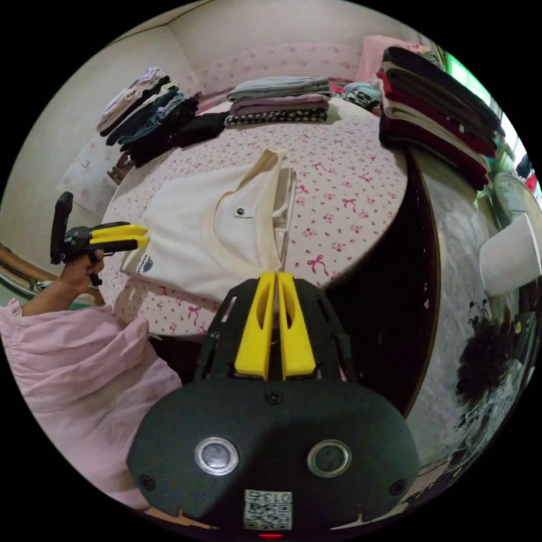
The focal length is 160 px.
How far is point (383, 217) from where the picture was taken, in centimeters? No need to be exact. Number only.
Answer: 26
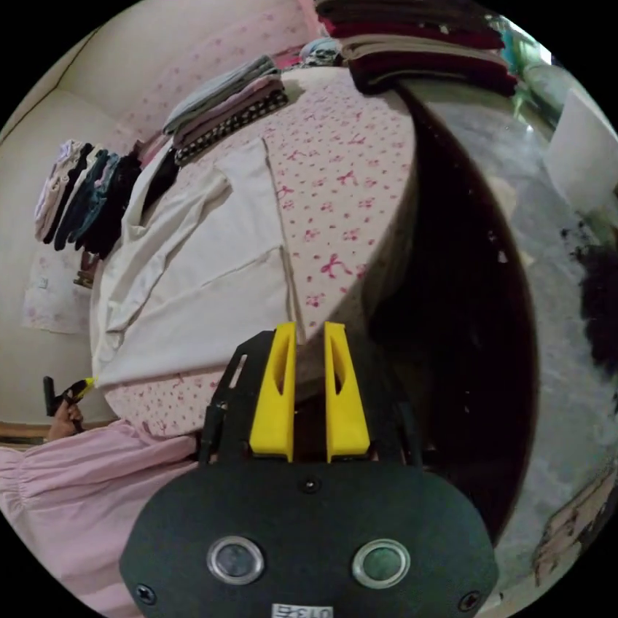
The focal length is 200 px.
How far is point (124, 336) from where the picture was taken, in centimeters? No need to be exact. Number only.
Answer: 41
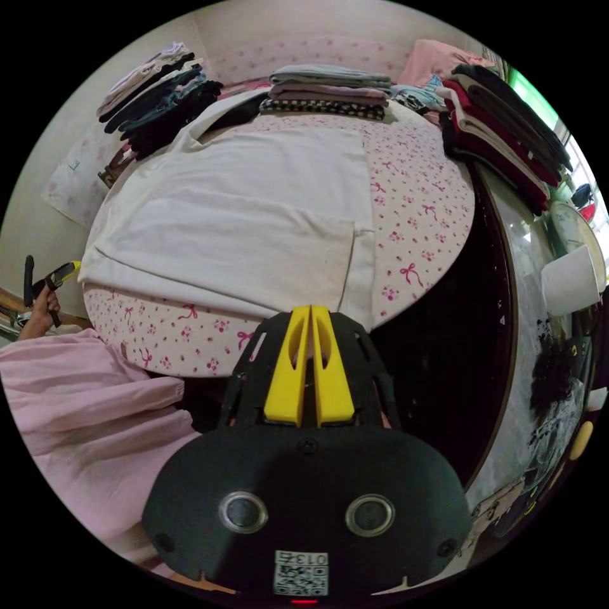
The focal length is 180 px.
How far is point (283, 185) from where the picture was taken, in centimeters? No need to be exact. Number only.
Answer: 28
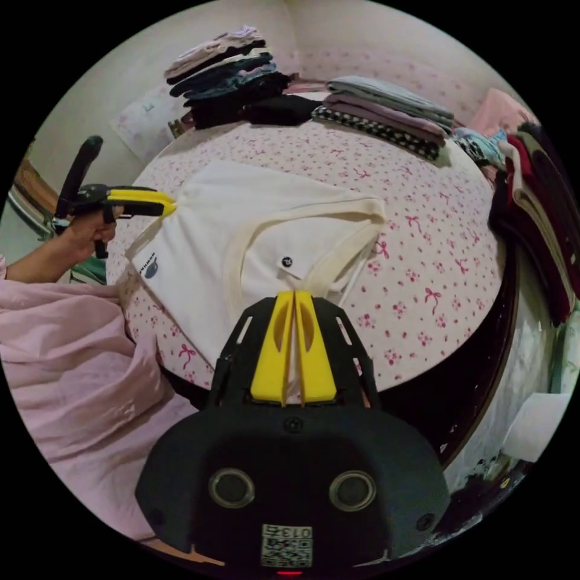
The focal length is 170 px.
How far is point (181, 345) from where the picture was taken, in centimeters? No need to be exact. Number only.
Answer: 23
